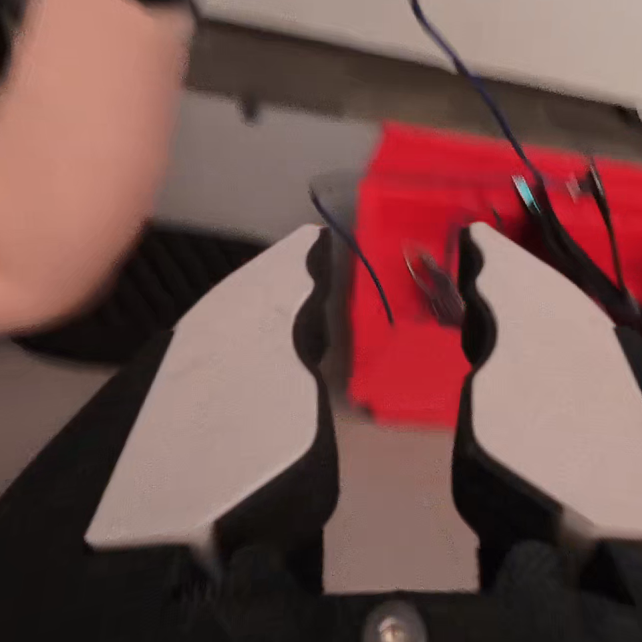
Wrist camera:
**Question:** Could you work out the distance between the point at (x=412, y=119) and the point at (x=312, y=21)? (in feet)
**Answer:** 2.7

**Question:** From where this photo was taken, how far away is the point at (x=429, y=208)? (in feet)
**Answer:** 1.5

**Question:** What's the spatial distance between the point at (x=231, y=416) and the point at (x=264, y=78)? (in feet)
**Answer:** 8.2

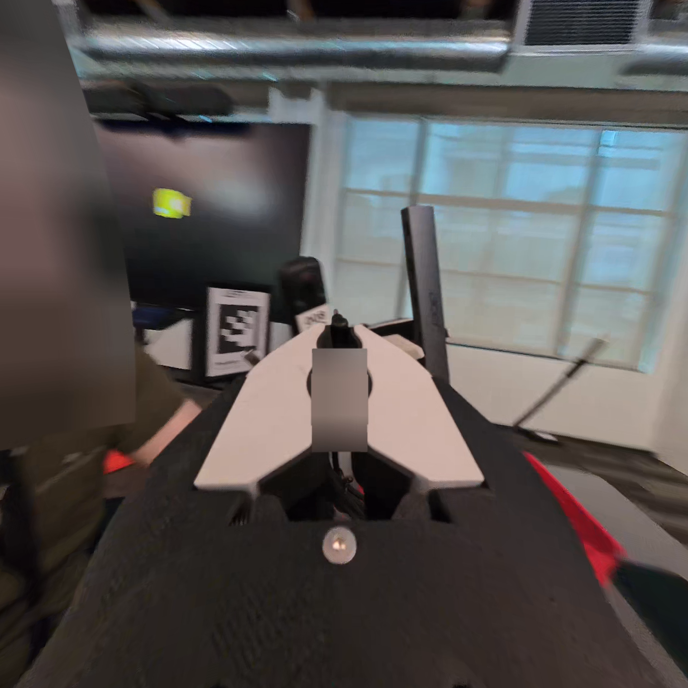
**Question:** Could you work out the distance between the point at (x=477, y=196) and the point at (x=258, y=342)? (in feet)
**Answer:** 8.9

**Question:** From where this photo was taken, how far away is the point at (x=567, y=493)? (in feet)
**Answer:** 1.3

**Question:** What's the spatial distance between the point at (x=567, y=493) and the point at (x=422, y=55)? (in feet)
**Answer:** 8.7

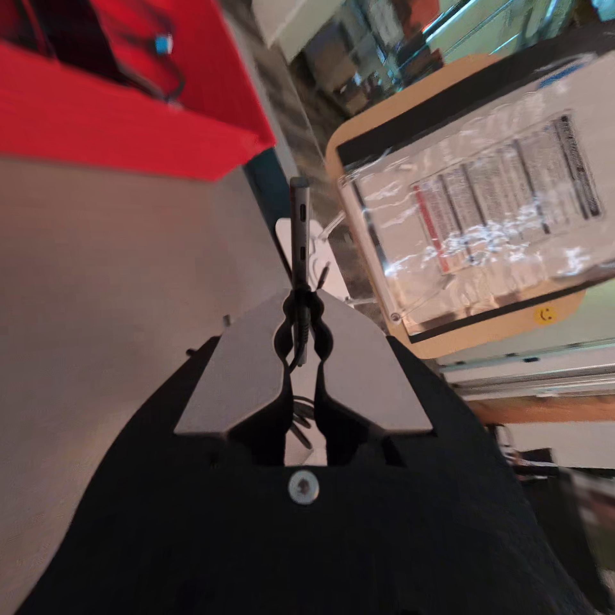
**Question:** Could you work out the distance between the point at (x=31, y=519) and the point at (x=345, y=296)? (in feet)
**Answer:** 1.6

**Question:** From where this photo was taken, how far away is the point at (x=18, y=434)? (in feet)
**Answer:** 0.5

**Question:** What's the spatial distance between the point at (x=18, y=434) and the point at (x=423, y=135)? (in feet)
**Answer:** 1.5

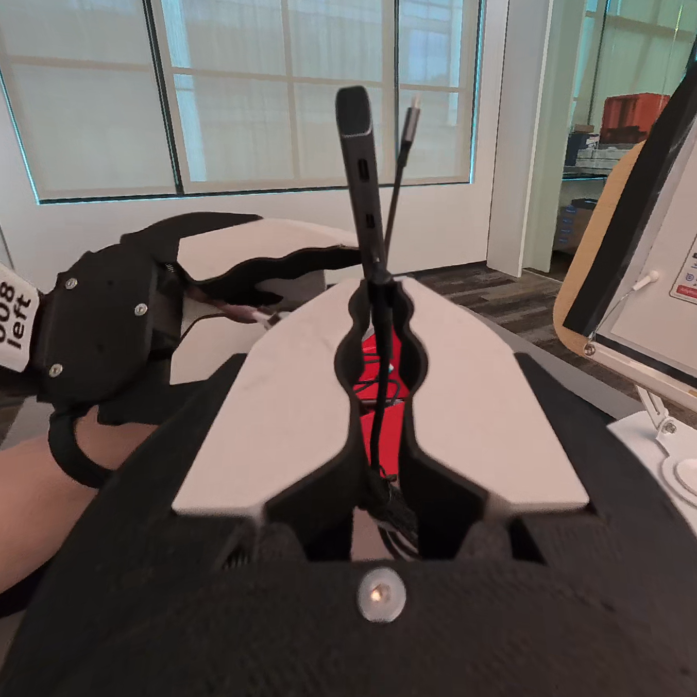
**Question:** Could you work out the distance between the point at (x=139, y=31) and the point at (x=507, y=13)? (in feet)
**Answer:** 8.3

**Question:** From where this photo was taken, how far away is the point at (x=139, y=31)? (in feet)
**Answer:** 7.3

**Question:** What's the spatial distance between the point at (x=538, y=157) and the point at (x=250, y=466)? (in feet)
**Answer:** 12.8

